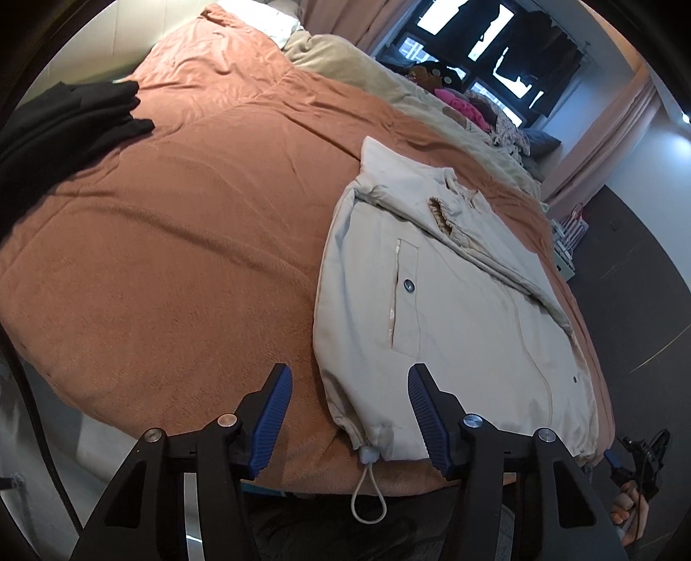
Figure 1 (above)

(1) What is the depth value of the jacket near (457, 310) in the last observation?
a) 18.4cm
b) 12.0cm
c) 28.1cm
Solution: c
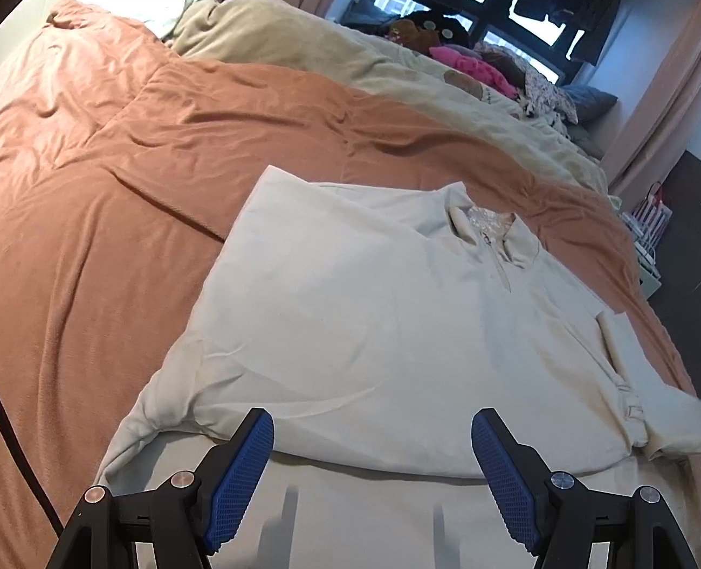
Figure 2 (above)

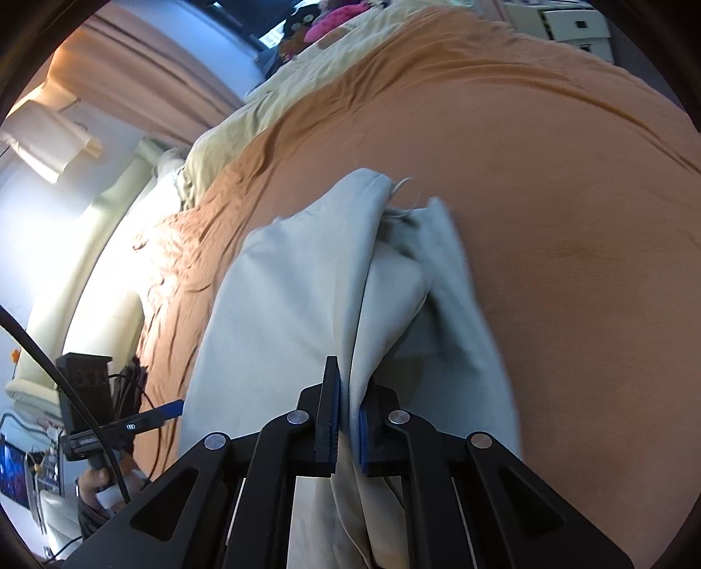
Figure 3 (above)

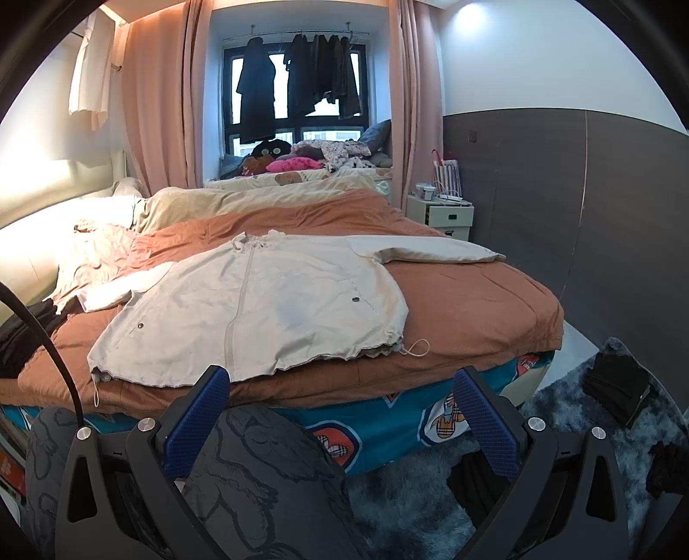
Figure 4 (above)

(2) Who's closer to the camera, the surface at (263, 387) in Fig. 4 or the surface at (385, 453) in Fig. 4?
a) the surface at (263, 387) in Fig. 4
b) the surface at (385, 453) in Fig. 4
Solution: a
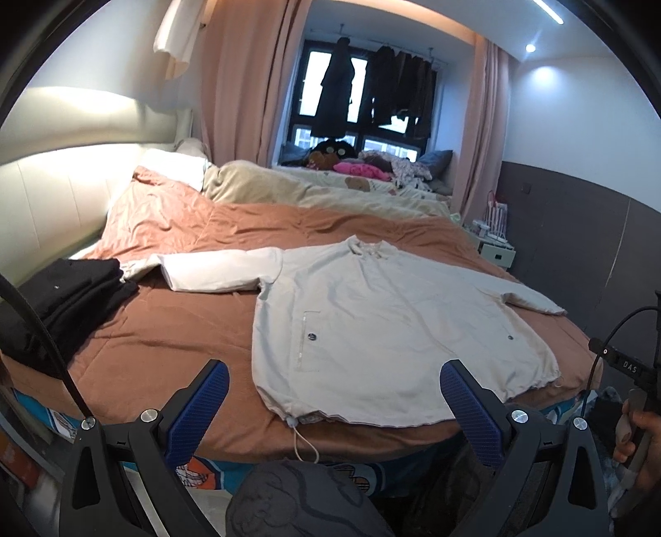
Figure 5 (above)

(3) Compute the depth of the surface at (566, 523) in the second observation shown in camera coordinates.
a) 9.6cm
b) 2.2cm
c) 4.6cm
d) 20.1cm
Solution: c
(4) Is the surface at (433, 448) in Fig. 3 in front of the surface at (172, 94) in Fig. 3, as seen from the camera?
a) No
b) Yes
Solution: b
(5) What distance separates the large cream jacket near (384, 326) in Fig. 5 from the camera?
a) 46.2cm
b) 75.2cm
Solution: a
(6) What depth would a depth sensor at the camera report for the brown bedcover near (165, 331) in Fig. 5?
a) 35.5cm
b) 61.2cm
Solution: a
